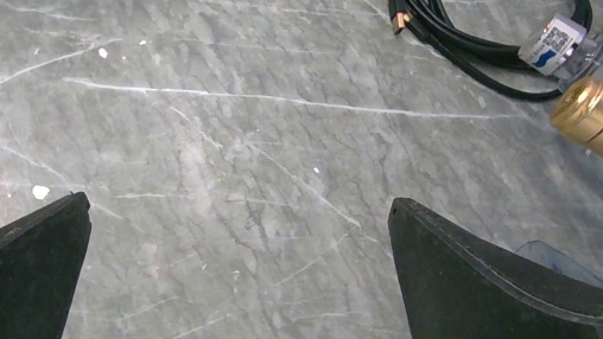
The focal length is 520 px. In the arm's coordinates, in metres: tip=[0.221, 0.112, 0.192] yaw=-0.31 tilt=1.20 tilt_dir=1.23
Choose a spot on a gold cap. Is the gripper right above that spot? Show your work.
Gold cap: at (597, 117)
Where the gripper would land: (225, 270)
Offset right in the image: about 0.157 m
Offset up in the image: about 0.052 m
Image right, in the arm's axes = (cos(yaw), sin(yaw)) = (cos(-0.31), sin(-0.31)) = (0.952, -0.305)
Image up, in the arm's axes = (-sin(yaw), cos(yaw)) = (0.305, 0.952)
Move = offset right * image right + offset up * image up = 0.157 * (0.952, -0.305) + 0.052 * (0.305, 0.952) = (0.165, 0.002) m
New position = tip + move = (0.221, 0.112) + (0.165, 0.002) = (0.386, 0.114) m
Distance to move = sqrt(0.165^2 + 0.002^2) = 0.165 m
Lined up (within 0.02 m)? 0.165 >= 0.02, so no
